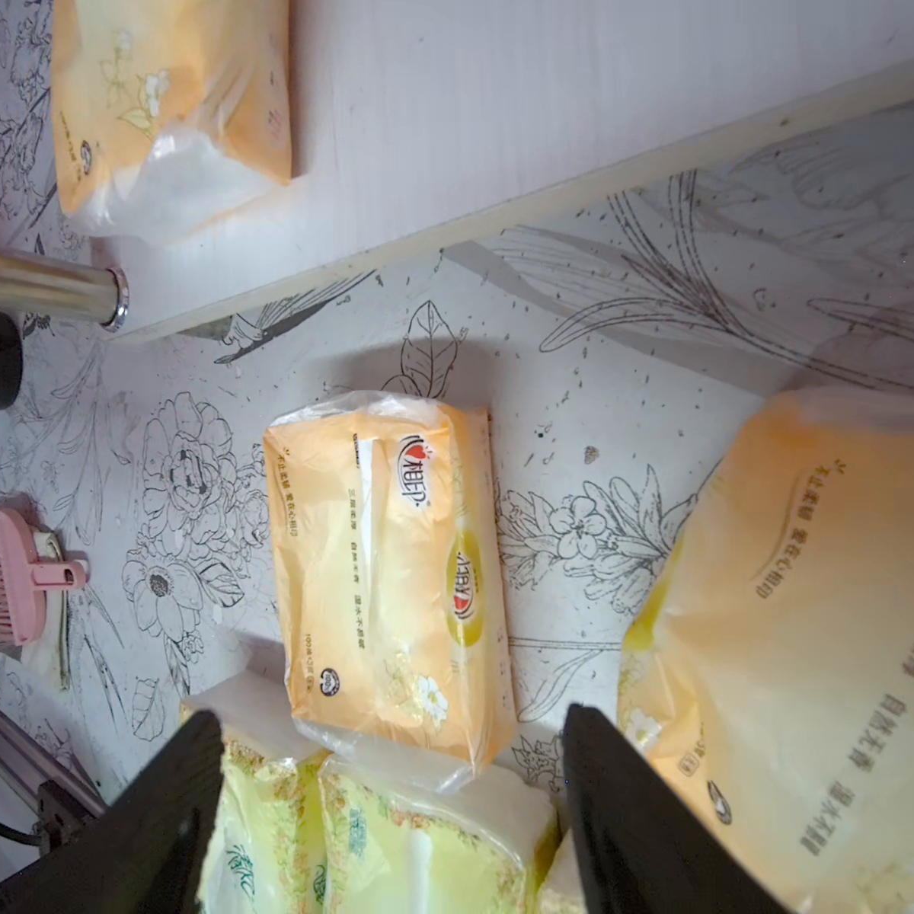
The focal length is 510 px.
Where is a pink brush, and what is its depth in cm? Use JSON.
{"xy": [17, 576], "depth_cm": 47.2}
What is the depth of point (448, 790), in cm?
18.9
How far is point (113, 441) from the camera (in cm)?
39.7
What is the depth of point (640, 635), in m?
0.154
